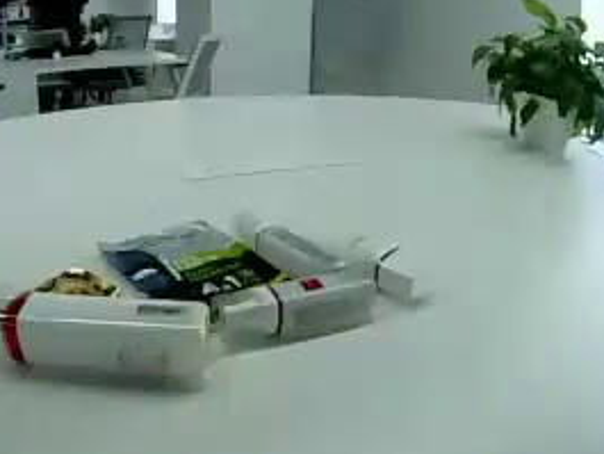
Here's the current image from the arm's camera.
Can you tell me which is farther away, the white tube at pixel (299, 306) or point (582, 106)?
point (582, 106)
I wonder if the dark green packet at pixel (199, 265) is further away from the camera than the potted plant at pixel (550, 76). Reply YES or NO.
NO
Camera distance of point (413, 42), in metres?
3.171 metres
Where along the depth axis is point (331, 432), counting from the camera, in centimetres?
25.6 centimetres
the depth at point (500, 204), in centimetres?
65.7 centimetres
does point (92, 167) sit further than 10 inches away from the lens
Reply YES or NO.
YES
